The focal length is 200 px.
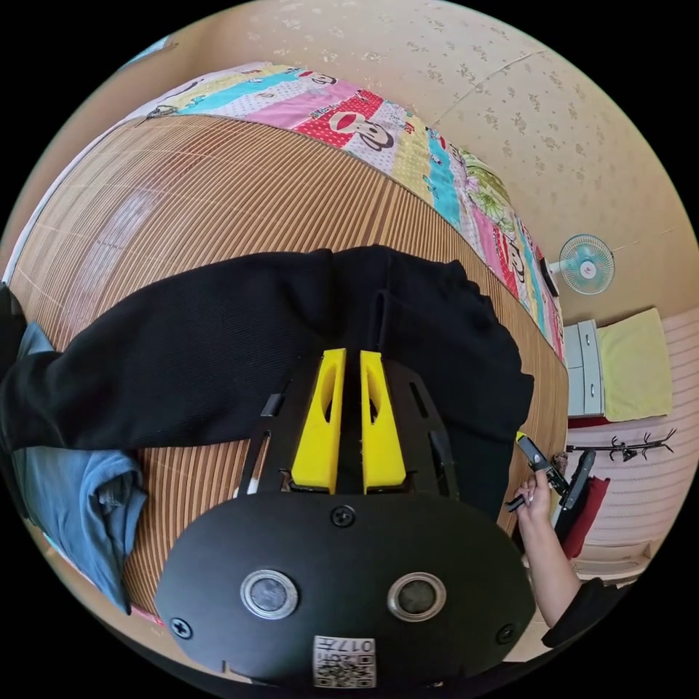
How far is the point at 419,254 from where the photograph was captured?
322 mm

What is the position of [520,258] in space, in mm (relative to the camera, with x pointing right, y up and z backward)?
(749, 445, -676)

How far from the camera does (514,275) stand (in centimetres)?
59.2

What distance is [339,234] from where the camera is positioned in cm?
25.8

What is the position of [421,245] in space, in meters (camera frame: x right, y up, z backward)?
(0.125, 0.204, -0.333)

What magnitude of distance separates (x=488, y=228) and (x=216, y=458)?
95.4 cm

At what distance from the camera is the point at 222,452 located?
167 mm

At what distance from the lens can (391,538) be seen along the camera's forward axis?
4.2 centimetres

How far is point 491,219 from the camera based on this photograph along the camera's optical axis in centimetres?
60.5

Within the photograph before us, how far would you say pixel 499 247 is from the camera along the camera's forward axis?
58.0cm

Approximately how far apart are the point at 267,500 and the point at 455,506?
0.06 m

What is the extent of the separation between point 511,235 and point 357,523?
3.600 ft

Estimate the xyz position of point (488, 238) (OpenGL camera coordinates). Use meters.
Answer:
(0.471, 0.413, -0.552)

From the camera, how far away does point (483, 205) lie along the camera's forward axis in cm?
59.0

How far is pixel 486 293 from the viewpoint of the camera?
429 millimetres
